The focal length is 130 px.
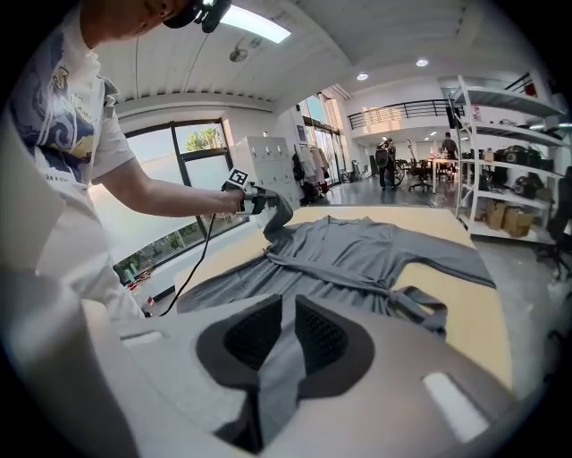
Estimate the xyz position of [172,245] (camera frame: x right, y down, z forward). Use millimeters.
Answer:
(-1920, 273, 1845)

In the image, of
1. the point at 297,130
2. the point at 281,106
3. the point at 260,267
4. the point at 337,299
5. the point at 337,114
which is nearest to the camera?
the point at 337,299

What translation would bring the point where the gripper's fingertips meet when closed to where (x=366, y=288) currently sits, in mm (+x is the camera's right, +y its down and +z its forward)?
(167, 67, 131)

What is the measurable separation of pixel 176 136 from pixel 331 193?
4056 millimetres

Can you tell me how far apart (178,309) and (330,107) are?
779.5 cm

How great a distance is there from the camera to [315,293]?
0.923ft

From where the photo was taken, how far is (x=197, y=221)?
206.3 centimetres

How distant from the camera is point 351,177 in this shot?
5.585m

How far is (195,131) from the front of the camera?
5.980ft

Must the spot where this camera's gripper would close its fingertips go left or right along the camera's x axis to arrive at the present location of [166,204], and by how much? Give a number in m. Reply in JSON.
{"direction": "left", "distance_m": 0.298}

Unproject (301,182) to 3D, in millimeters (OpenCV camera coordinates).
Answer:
(360, -1200, 3371)

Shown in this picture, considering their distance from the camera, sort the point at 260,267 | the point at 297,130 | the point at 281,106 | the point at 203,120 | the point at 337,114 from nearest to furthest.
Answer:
1. the point at 260,267
2. the point at 203,120
3. the point at 281,106
4. the point at 297,130
5. the point at 337,114

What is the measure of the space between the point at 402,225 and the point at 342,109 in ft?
25.664

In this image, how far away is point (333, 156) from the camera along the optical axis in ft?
17.102

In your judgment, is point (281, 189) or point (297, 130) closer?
point (281, 189)

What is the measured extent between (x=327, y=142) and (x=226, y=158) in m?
4.363

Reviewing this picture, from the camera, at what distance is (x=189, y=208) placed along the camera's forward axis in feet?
1.048

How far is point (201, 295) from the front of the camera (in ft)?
1.153

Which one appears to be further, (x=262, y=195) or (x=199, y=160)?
(x=199, y=160)

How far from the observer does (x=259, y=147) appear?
2010 mm

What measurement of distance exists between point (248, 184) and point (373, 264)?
0.444m

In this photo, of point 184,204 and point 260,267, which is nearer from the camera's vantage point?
point 184,204

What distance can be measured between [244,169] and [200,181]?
0.808 meters

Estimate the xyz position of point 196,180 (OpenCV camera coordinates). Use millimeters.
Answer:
(-1584, -849, 1995)

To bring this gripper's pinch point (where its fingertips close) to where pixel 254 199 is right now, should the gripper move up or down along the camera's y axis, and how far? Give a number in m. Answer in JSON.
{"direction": "up", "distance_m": 0.161}

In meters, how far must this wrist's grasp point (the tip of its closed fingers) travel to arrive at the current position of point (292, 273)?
0.274

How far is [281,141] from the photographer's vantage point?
92.09 inches
